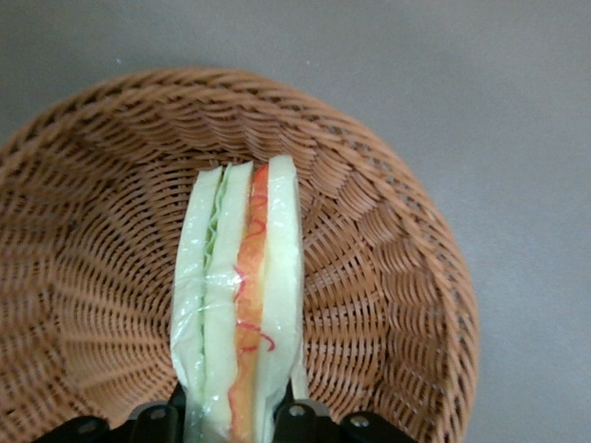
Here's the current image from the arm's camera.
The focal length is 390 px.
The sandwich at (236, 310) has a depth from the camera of 13.1 cm.
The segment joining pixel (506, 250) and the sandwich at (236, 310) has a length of 18.6 cm.
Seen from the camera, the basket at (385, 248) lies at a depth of 21.8 cm.
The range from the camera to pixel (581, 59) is 22.6 cm.
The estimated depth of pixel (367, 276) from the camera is 23.3 cm.
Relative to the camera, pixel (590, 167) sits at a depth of 23.2 cm.
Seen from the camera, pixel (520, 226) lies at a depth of 23.8 cm.
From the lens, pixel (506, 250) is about 24.0 cm away.
